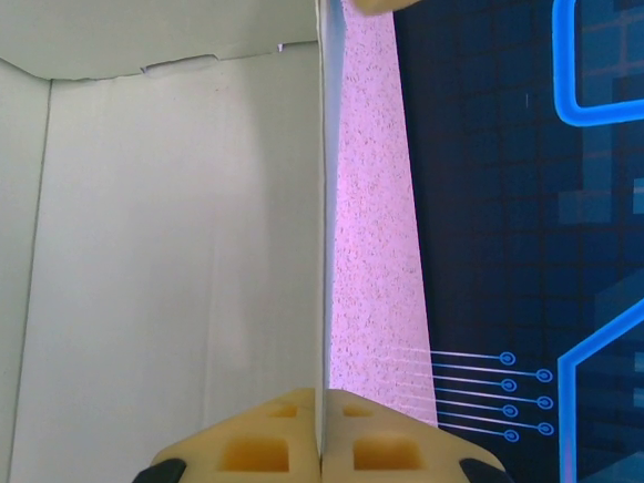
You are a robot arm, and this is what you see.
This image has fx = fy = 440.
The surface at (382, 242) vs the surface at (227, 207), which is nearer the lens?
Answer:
The surface at (227, 207) is the nearer one.
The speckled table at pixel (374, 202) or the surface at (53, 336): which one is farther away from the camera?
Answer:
It would be the speckled table at pixel (374, 202).
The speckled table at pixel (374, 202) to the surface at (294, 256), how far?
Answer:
I'd say 277 mm.
